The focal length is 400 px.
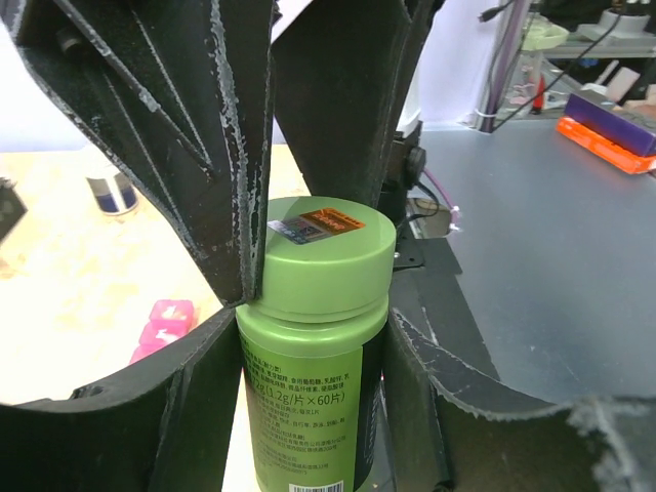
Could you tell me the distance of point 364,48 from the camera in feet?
0.388

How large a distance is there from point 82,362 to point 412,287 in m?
0.349

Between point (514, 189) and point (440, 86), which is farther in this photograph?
point (440, 86)

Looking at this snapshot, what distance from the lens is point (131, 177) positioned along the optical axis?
0.323 ft

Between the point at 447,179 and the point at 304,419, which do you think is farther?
the point at 447,179

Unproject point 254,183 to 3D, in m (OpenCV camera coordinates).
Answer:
(-0.018, -0.014, 0.088)

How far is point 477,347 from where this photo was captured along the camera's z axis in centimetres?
39.9

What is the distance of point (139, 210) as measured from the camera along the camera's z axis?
56.3cm

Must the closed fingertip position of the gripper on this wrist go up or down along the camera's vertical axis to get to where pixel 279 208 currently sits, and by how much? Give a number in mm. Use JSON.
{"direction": "up", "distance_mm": 37}

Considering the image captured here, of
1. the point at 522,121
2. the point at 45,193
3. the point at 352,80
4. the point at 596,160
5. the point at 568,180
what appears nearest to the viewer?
the point at 352,80

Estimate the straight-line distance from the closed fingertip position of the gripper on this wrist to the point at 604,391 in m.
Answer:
0.355

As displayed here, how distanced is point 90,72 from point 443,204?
0.534 m

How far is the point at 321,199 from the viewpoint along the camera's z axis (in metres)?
0.136

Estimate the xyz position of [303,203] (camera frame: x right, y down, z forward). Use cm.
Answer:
(-1.0, -1.5, 13.1)

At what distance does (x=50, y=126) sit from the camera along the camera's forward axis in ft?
2.291

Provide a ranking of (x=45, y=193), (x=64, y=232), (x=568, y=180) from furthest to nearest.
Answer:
(x=568, y=180) > (x=45, y=193) > (x=64, y=232)

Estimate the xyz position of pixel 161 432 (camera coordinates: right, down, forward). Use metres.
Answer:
(-0.033, 0.034, 0.074)

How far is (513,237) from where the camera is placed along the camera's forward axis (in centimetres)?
52.7

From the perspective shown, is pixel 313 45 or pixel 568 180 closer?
pixel 313 45

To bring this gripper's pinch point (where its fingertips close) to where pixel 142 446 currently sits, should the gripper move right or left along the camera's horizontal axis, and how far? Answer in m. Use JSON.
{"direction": "left", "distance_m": 0.024}

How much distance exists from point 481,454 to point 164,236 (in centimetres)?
53.2

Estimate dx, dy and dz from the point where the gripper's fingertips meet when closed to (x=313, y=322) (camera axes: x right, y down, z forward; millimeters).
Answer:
(2, -5, -42)

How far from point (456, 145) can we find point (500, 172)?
0.104m

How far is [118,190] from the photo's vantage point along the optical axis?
0.532 m

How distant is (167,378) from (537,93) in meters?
0.909

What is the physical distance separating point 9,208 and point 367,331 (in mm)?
600

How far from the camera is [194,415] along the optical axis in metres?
0.091
